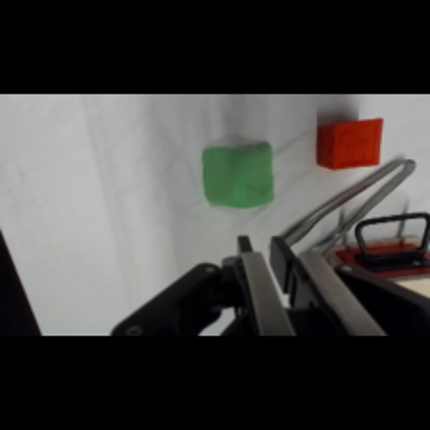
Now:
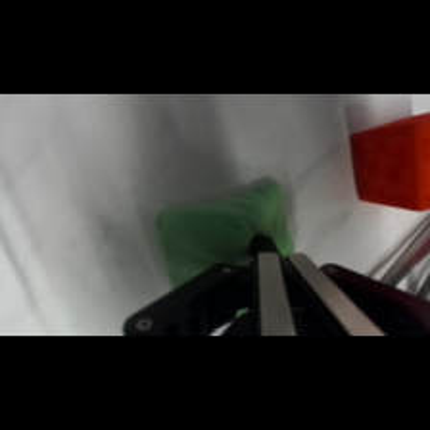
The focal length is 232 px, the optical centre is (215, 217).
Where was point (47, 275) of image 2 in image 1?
[147, 171]
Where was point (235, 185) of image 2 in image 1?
[248, 142]
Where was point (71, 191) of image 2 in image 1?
[167, 130]
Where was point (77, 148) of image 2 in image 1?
[174, 110]
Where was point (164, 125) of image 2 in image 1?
[218, 104]
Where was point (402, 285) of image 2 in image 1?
[335, 221]
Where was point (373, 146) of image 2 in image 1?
[325, 133]
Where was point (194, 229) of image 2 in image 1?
[223, 158]
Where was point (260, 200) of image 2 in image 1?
[257, 150]
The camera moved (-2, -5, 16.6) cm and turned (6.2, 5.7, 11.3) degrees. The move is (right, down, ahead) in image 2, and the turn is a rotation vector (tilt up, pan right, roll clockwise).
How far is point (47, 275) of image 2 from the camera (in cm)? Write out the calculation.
Match in image 1: (147, 171)
Lens distortion: small
Without the rotation = (147, 171) rotated by (-6.2, -5.7, -11.3) degrees = (117, 212)
Disparity in x = 117 − 47 = 70 px
Pixels from centre = 117 − 215 = -98 px
Depth = (focal length × move right − pixels from centre × move ahead) ÷ disparity = (232 × (-2) − (-98) × 16.6) ÷ 70 = (-464 − (-1626.8)) ÷ 70 = 1162.8 ÷ 70 = 16.6 cm
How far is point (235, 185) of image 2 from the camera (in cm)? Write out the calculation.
Match in image 1: (248, 142)
Lens distortion: small
Without the rotation = (248, 142) rotated by (-6.2, -5.7, -11.3) degrees = (212, 167)
Disparity in x = 212 − 235 = -23 px
Pixels from centre = 212 − 215 = -3 px
Depth = (focal length × move right − pixels from centre × move ahead) ÷ disparity = (232 × (-2) − (-3) × 16.6) ÷ (-23) = (-464 − (-49.8)) ÷ (-23) = -414.2 ÷ (-23) = 18.0 cm
